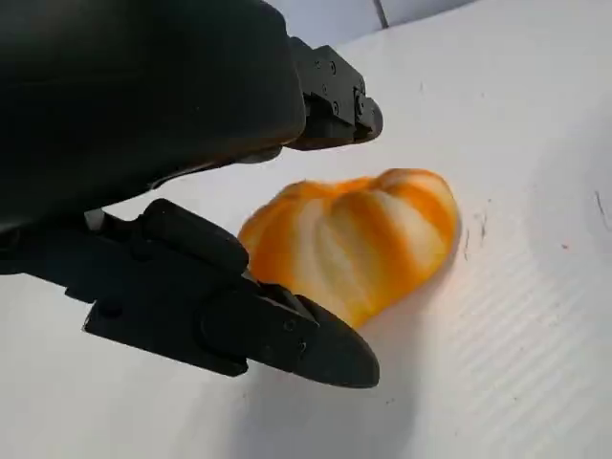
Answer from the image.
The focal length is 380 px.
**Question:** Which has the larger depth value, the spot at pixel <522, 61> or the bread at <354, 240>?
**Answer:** The spot at pixel <522, 61>.

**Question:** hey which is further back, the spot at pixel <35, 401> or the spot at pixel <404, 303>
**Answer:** The spot at pixel <35, 401>.

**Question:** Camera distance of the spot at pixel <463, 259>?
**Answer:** 18 centimeters.

